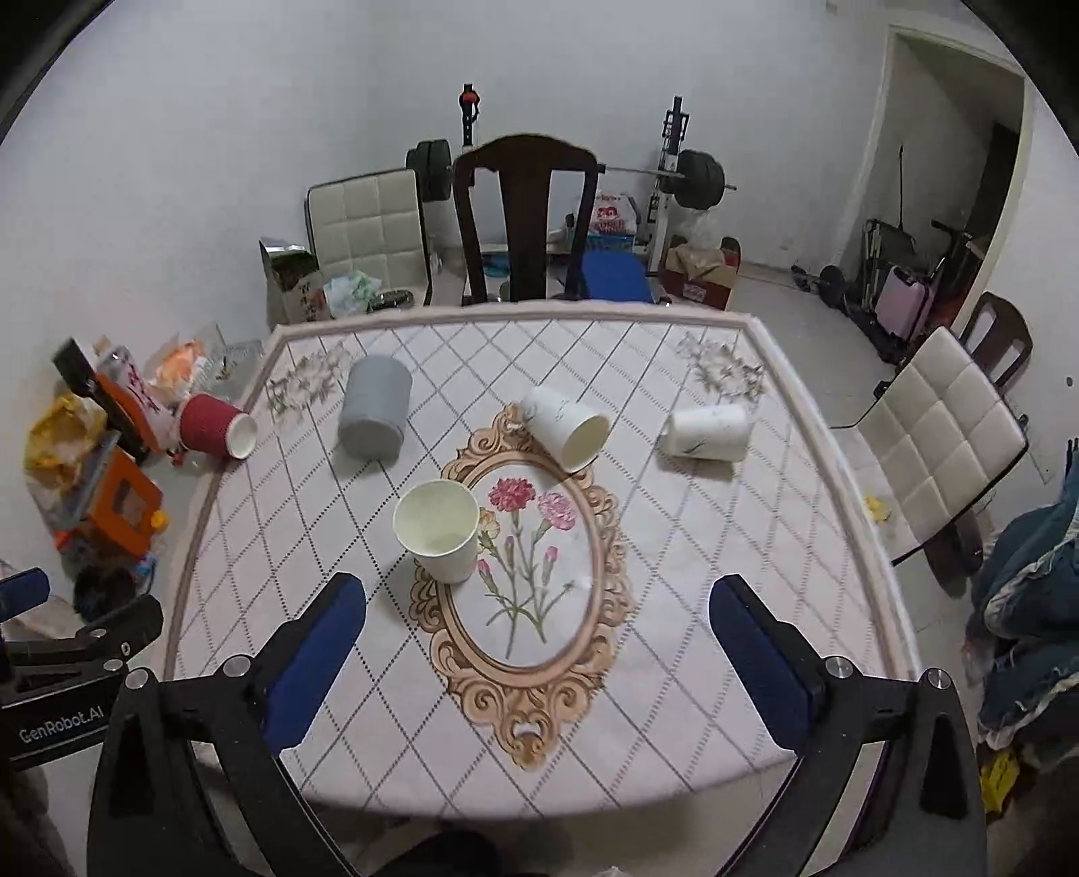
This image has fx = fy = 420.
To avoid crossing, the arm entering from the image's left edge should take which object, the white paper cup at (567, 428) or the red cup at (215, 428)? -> the red cup
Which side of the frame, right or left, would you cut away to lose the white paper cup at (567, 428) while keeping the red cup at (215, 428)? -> right
